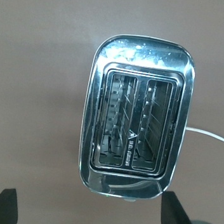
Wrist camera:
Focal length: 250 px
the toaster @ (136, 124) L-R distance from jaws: right: 5.5 cm
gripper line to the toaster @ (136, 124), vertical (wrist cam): up: 0.9 cm
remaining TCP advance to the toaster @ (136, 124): 20.6 cm
